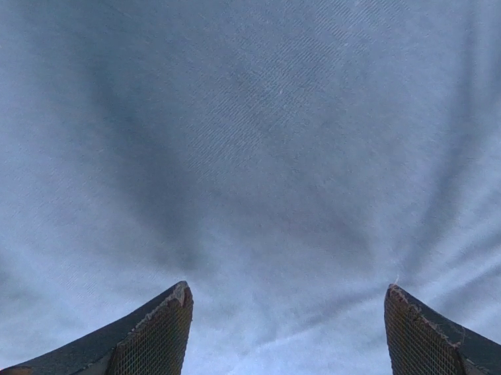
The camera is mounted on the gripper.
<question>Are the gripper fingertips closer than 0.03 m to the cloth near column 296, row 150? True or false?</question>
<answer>false</answer>
